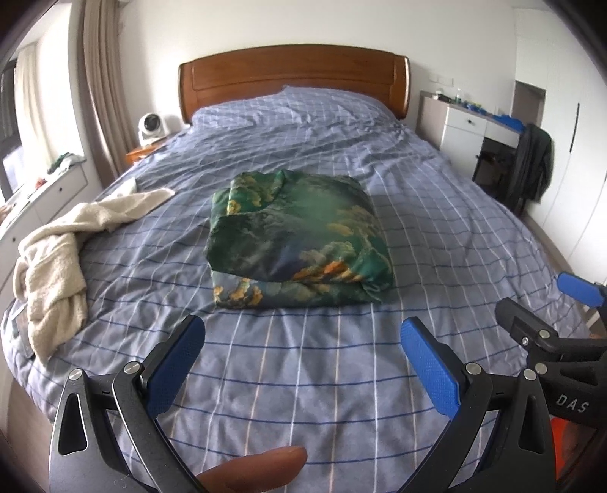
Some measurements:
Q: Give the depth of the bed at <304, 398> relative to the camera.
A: about 0.21m
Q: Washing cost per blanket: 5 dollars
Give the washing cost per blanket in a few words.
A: 5 dollars
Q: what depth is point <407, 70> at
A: about 1.21m
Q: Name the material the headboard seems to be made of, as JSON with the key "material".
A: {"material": "wood"}
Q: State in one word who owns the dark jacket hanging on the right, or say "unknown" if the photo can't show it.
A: Unknown
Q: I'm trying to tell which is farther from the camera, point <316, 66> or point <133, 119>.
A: point <133, 119>
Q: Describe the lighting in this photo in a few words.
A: Daylight from the left
